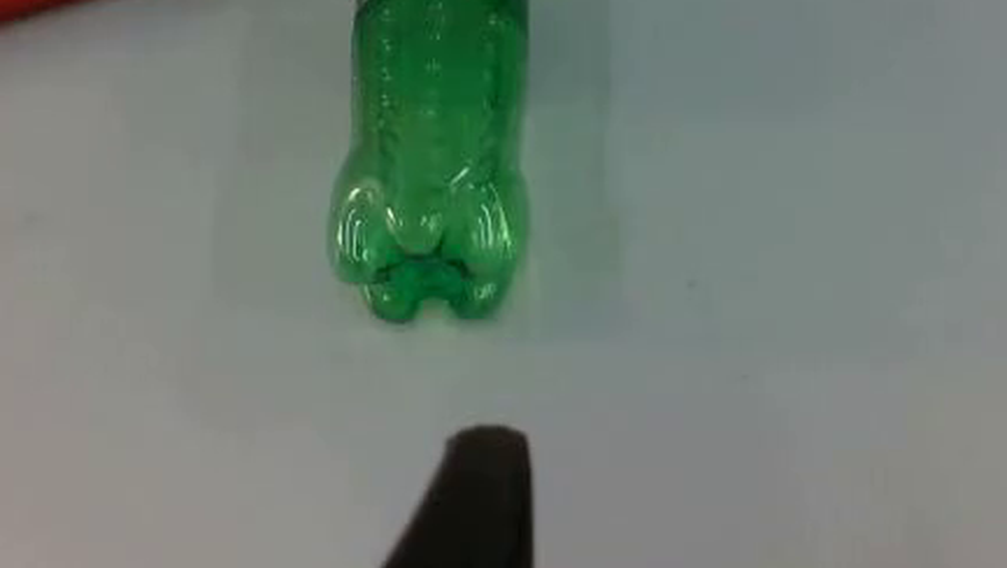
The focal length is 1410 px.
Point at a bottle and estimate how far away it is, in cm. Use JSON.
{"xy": [429, 194], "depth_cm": 42.6}
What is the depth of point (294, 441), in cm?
43.1
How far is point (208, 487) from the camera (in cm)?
42.3
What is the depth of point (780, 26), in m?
0.538
